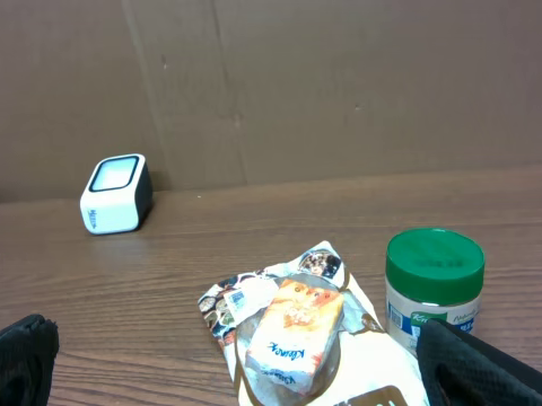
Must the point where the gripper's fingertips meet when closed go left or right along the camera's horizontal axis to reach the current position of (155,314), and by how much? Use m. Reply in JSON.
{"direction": "left", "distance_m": 0.114}

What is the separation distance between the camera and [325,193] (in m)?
0.575

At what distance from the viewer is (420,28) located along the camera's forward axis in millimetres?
504

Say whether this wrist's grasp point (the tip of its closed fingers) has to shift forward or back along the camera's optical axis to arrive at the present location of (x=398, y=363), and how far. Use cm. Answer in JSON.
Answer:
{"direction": "forward", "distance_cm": 17.0}

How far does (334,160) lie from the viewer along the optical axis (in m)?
0.606

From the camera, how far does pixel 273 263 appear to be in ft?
1.411

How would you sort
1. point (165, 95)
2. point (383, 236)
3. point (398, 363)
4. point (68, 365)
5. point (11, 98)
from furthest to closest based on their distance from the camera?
point (11, 98) → point (165, 95) → point (383, 236) → point (68, 365) → point (398, 363)

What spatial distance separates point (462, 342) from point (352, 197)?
475 millimetres

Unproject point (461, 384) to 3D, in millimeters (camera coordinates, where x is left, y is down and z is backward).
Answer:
(-40, 39, -81)

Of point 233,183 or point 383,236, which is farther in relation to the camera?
point 233,183

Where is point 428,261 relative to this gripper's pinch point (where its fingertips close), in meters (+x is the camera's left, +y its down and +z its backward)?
(-0.119, 0.007, -0.174)

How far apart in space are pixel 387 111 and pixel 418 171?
4.38 inches

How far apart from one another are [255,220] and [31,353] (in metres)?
0.450

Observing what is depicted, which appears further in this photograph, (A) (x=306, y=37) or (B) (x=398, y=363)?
(A) (x=306, y=37)

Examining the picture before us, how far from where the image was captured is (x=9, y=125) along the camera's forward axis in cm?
68.4

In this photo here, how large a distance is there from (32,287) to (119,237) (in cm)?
13.2

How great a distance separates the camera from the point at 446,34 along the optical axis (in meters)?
0.503

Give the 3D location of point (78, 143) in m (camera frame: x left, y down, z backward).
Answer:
(0.369, -0.114, -0.674)

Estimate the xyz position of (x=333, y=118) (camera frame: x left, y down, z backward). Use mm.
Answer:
(-96, -130, -576)

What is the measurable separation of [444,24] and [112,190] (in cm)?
51.9

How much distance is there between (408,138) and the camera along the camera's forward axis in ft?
1.878

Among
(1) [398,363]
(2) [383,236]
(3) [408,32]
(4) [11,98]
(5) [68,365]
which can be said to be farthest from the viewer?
(4) [11,98]

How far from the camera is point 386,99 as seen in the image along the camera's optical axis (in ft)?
1.810

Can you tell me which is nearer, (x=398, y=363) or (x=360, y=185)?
(x=398, y=363)

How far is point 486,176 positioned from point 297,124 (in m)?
0.284

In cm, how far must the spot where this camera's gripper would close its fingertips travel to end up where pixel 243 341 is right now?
22.3

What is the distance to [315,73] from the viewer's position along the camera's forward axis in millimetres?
550
